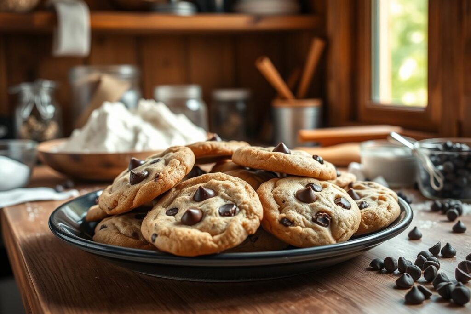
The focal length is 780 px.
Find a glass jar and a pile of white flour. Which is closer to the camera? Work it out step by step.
Glass jar: at (94, 79), depth ≈ 112.9 cm
Pile of white flour: at (133, 129), depth ≈ 94.0 cm
Comparison: 94.0 < 112.9
Closer to the camera: pile of white flour
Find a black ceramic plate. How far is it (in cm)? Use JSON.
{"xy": [221, 261], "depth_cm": 57.9}
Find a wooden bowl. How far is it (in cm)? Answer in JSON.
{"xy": [87, 162], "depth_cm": 90.1}
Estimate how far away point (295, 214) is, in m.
0.614
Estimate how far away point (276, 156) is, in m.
0.649
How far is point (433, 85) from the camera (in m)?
0.999
